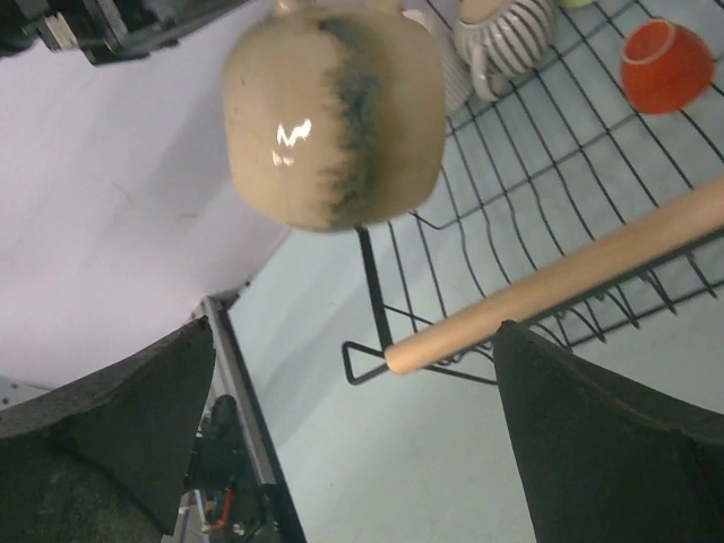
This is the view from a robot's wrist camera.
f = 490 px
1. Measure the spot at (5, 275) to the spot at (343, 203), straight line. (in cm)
approximately 69.5 centimetres
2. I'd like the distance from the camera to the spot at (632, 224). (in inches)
approximately 8.7 inches
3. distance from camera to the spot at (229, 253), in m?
approximately 0.817 metres
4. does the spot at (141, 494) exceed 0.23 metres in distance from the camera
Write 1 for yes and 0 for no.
0
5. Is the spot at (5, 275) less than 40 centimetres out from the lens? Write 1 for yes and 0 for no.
0
